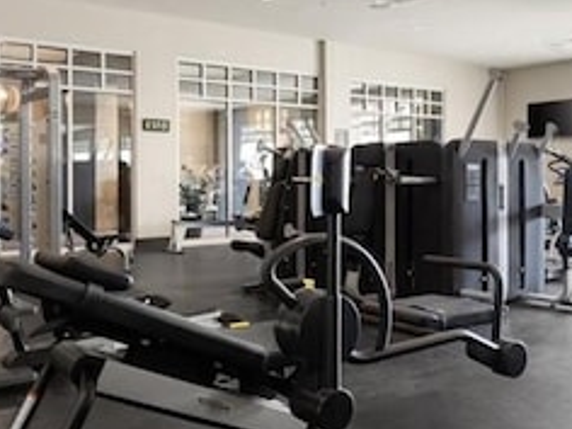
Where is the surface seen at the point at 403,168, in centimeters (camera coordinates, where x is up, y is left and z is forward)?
(37, -96, 557)

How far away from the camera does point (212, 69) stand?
1156 centimetres

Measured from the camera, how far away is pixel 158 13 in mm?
10802

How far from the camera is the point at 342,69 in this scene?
42.2 ft

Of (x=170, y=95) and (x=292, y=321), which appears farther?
(x=170, y=95)

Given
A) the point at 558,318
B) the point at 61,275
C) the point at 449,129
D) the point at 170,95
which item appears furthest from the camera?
the point at 449,129

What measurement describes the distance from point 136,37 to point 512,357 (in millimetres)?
8949

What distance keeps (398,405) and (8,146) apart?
310 inches

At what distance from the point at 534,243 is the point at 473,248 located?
89 centimetres

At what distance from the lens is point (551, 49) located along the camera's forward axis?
12.7 m

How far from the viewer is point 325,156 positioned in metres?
2.71

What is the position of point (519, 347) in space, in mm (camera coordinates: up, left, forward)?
(-601, -1060, 3067)

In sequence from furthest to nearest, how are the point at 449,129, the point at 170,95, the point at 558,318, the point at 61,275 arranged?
the point at 449,129
the point at 170,95
the point at 558,318
the point at 61,275

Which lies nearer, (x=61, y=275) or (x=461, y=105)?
(x=61, y=275)

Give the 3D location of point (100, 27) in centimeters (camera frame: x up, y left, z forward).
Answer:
(268, 254, 1054)

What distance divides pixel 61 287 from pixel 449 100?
13.2m

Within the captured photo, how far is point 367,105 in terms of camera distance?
531 inches

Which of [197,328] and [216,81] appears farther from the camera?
[216,81]

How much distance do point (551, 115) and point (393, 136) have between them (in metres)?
3.54

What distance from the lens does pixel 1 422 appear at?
11.9 feet

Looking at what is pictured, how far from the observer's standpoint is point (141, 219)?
10980mm

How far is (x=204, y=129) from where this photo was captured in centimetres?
1174

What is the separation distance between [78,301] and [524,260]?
4.49 m
